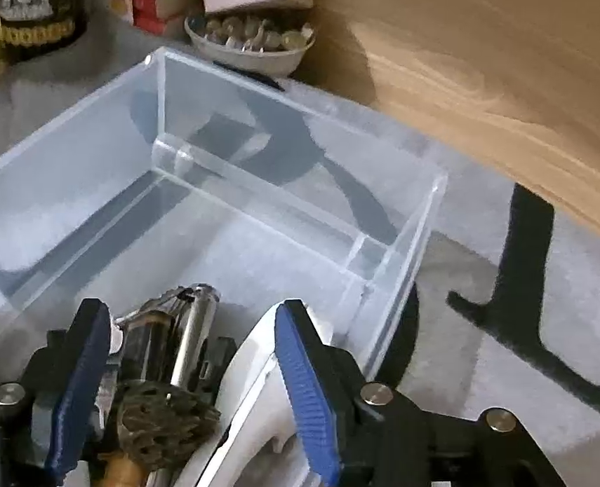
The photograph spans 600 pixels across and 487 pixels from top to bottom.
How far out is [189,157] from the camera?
0.806ft

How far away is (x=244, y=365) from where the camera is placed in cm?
15.4

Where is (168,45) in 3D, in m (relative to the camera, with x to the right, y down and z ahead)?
(-0.096, -0.152, 0.297)

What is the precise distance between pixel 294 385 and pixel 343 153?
0.419 ft

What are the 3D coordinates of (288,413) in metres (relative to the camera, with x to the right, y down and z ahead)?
(-0.002, 0.061, 0.149)

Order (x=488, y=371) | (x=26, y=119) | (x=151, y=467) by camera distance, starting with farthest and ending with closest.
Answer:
(x=26, y=119) → (x=488, y=371) → (x=151, y=467)

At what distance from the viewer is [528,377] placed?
222 mm

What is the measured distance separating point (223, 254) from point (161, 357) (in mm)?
76

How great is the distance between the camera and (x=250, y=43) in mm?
294

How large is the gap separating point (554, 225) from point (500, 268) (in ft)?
0.26

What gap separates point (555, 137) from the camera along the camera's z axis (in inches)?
12.90

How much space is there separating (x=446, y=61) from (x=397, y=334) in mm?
238

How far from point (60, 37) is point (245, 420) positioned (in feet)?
0.96

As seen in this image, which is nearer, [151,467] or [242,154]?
[151,467]

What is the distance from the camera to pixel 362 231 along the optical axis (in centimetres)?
23.2

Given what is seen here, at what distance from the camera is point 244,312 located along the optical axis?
207mm

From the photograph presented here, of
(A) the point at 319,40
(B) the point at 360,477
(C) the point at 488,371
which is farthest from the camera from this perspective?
(A) the point at 319,40

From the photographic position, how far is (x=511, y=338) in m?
0.24

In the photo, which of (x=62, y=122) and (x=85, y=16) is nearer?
(x=62, y=122)

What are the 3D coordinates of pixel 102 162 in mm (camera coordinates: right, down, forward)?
(-101, -41, 203)

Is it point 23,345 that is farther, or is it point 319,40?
point 319,40

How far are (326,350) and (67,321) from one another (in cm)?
13.6

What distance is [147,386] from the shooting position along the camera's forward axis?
0.14 metres
